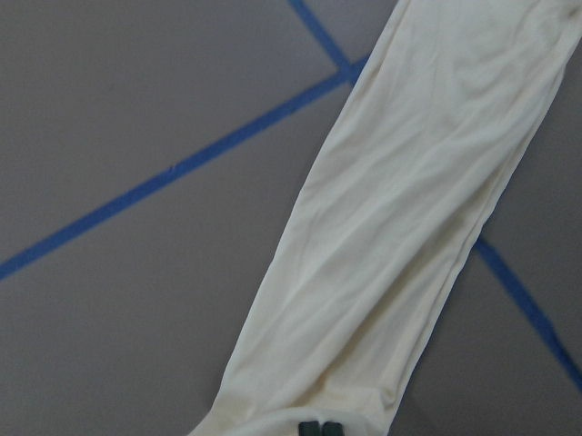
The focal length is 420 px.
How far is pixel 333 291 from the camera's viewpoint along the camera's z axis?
23.8cm

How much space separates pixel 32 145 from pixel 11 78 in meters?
0.059

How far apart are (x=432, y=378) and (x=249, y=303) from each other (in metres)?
0.108

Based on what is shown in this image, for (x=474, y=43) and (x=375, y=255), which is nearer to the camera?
(x=375, y=255)

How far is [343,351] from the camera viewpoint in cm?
22.8

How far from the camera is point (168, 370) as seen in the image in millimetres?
235

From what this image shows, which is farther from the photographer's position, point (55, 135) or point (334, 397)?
point (55, 135)

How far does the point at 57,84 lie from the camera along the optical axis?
0.294 meters

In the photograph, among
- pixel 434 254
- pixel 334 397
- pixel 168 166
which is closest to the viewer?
pixel 334 397

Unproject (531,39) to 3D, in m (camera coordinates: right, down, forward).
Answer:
(0.164, -0.124, 0.288)

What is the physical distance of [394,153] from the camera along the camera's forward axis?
264 mm

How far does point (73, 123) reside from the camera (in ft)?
0.933

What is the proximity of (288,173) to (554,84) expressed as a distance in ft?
0.611

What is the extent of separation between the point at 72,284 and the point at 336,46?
0.760 feet

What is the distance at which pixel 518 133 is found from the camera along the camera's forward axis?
0.261 metres

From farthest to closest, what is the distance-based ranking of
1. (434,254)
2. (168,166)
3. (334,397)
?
(168,166), (434,254), (334,397)

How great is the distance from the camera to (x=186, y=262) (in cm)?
25.3

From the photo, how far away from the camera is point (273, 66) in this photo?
29.2 cm

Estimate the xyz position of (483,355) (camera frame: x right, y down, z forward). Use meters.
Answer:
(0.105, 0.074, 0.231)

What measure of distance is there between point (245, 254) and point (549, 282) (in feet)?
0.580

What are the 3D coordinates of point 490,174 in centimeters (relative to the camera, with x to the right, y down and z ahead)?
(12.1, -2.8, 25.8)

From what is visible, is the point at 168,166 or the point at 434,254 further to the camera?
the point at 168,166
